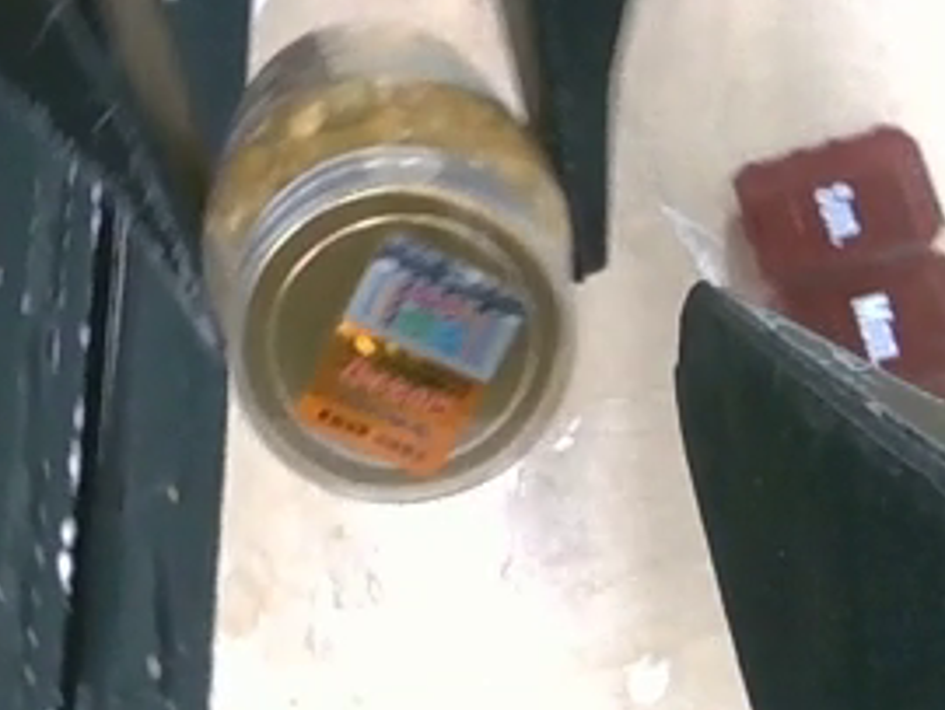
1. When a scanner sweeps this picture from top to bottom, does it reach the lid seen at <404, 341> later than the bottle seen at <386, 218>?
Yes.
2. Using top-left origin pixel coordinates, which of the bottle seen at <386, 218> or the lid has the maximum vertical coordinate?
The lid.
